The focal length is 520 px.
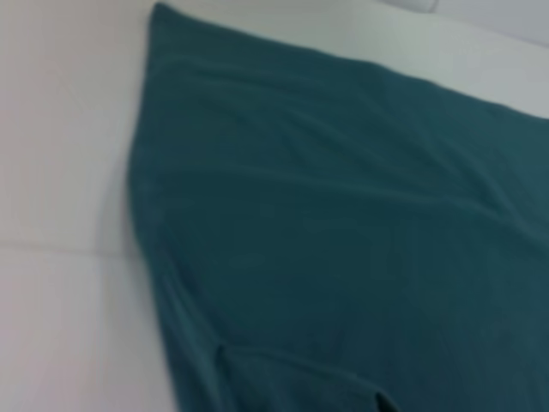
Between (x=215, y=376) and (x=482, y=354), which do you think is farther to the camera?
(x=482, y=354)

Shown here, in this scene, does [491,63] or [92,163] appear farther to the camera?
[491,63]

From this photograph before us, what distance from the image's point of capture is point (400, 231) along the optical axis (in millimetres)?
377

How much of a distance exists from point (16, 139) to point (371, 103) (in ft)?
1.04

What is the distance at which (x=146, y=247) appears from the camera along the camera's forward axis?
0.963 feet

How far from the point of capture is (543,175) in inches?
20.04

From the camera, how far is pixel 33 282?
0.26 m

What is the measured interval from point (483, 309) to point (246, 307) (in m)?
0.16

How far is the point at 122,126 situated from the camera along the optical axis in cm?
36.7

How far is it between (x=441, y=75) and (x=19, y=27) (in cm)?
44.6

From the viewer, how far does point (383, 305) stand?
12.54 inches

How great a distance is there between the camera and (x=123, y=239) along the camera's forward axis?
29.5cm

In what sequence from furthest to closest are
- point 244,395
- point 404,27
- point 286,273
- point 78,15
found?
point 404,27
point 78,15
point 286,273
point 244,395

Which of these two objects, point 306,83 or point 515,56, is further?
point 515,56

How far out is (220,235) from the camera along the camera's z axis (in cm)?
31.6

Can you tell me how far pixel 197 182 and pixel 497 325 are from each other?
8.41 inches

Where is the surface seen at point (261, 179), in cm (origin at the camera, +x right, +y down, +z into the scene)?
(-0.6, -2.1, 36.7)

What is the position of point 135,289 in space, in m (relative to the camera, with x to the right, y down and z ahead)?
(-0.069, 0.042, 0.273)

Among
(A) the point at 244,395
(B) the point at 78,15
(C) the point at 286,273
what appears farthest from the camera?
(B) the point at 78,15

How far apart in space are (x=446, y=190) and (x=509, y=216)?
5.6 cm

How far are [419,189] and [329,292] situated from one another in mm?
154

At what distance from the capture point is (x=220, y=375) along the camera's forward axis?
25.1 cm

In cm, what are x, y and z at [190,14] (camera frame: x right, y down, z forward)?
(-7.9, -19.4, 52.3)
